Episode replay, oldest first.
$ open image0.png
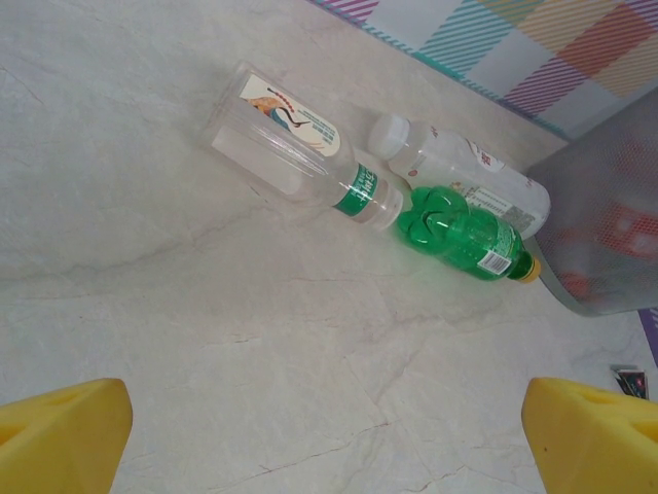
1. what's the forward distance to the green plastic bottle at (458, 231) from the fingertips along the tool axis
That'd be 24.5 cm.
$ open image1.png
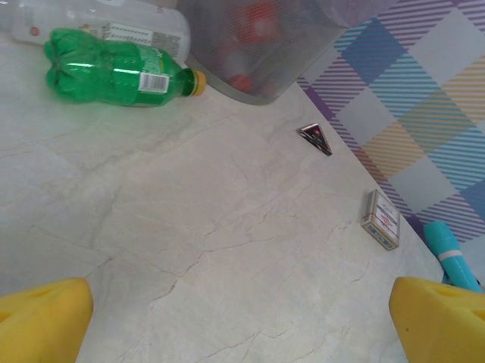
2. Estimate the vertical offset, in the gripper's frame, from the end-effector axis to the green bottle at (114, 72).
4.5 cm up.
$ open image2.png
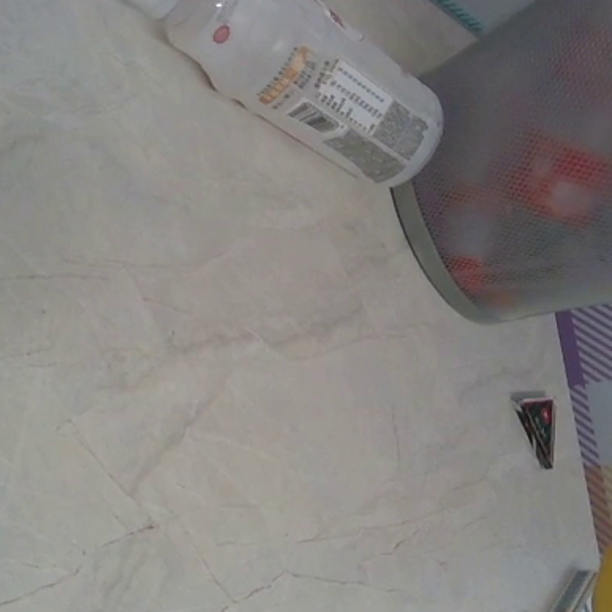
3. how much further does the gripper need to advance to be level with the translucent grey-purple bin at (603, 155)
28.9 cm ahead.
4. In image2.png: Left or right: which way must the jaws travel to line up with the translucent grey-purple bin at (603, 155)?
right
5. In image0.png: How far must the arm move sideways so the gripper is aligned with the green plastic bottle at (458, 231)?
Estimate: 11.4 cm right.
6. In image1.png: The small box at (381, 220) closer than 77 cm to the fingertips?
yes
